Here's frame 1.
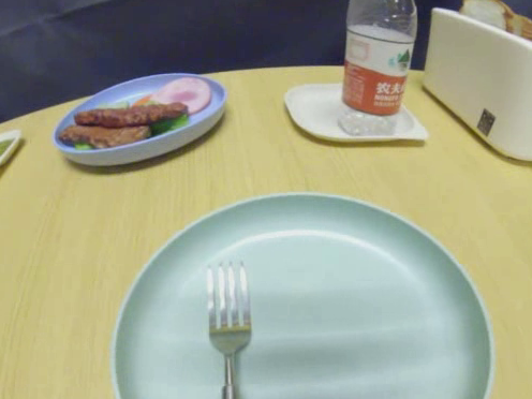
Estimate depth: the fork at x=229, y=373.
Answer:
It's about 15.6 centimetres away.
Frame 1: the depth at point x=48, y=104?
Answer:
Its depth is about 59.7 centimetres.
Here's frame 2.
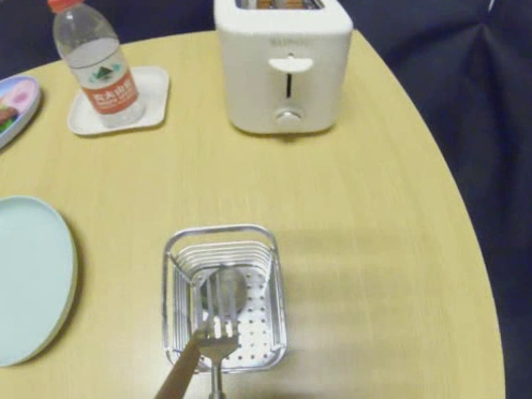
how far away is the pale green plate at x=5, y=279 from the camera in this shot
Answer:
It's roughly 29.1 centimetres from the lens.
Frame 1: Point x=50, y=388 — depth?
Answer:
About 15.1 centimetres.
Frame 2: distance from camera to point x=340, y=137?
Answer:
The camera is 40.5 centimetres from point x=340, y=137.
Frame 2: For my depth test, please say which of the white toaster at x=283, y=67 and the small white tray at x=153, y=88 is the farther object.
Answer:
That would be the small white tray.
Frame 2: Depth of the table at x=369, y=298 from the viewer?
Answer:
Roughly 29.4 centimetres from the viewpoint.
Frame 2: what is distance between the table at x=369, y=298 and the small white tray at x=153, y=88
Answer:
Roughly 41.1 centimetres in a straight line.
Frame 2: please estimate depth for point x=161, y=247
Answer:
It's about 32.4 centimetres away.
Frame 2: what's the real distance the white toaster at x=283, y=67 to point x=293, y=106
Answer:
approx 6.4 centimetres
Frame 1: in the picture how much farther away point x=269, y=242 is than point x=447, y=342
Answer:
by 6.7 centimetres
